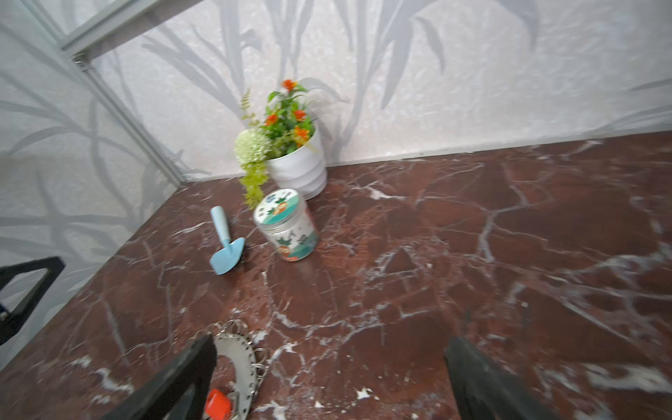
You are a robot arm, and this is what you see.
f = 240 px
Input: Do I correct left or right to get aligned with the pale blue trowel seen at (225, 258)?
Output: left
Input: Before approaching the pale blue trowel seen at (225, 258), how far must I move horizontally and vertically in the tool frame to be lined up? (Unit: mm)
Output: 193 to the left and 195 down
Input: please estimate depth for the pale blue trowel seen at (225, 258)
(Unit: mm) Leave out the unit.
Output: 458
